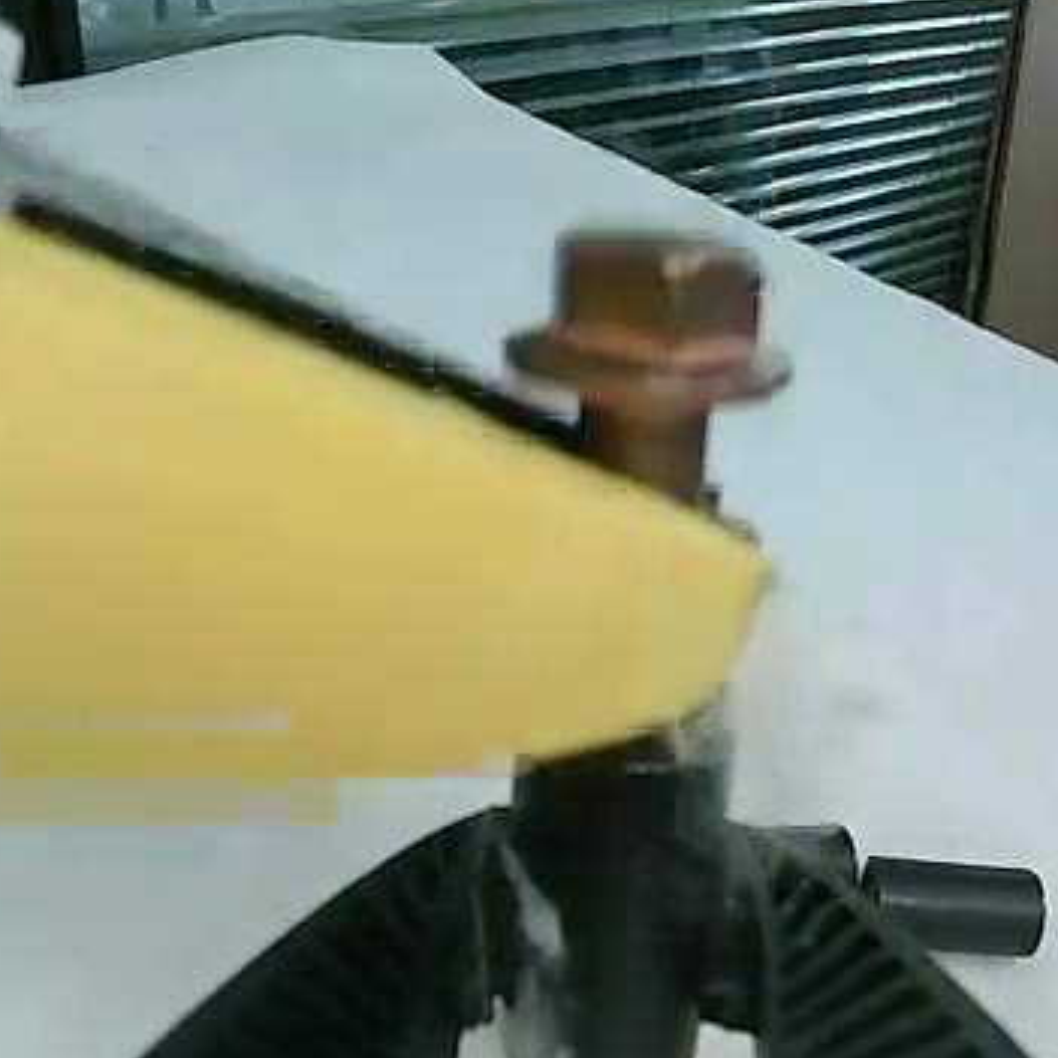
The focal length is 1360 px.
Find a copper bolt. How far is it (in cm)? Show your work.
Position in the image: (649, 333)
Edge pixels: (555, 298), (753, 400)
Apparent span = sqrt((753 - 555)^2 + (400 - 298)^2) = 223 px
Real span: about 1.6 cm
Depth = focal length * real span / apparent span = 1360 * 1.6 / 223 = 9.8 cm
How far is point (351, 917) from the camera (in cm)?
11.2
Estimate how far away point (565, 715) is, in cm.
9.1
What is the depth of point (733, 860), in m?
0.121
